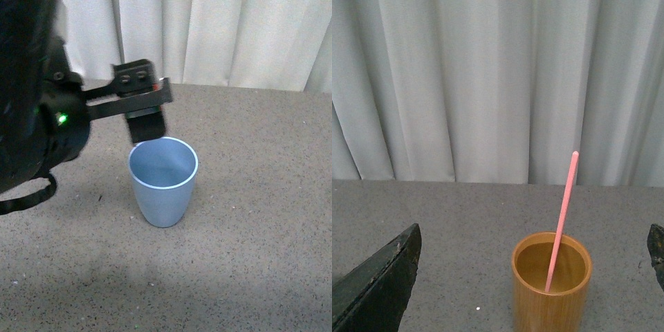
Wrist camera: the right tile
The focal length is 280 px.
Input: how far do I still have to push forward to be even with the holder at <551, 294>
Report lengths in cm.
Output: 8.7 centimeters.
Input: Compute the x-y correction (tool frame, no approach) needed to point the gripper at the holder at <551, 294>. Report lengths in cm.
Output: 3.4 centimeters to the right and 15.9 centimeters down.
